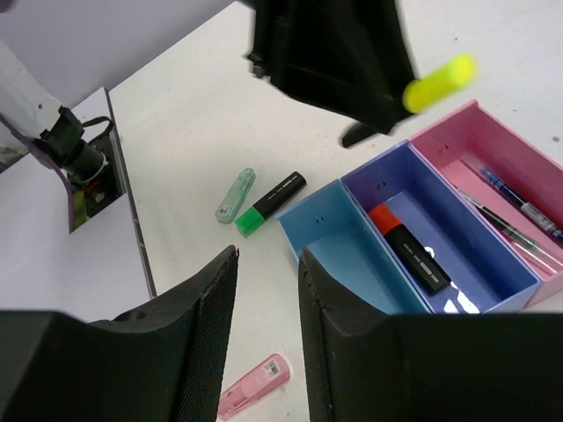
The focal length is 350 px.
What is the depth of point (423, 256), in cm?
33.0
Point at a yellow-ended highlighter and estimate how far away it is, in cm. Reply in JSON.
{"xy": [423, 92], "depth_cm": 19.3}
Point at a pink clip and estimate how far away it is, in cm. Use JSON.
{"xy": [273, 373], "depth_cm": 33.4}
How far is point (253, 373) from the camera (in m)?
0.341
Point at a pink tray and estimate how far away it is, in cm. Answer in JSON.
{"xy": [470, 129], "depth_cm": 34.8}
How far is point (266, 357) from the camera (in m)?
0.358
